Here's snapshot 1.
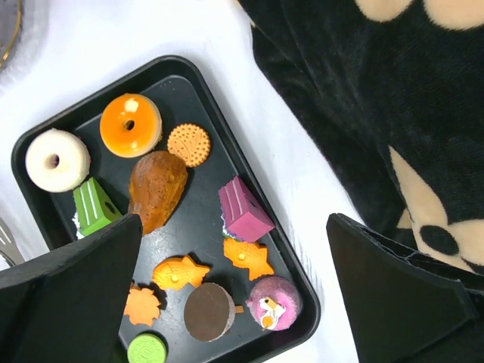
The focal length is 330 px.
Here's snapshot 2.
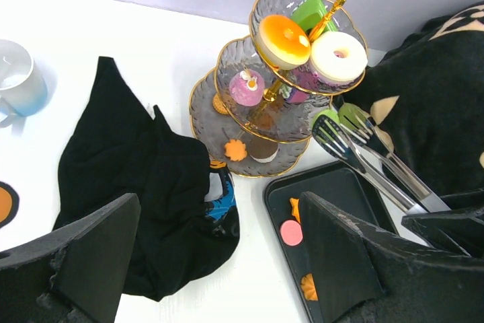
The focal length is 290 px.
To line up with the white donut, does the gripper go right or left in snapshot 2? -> Right.
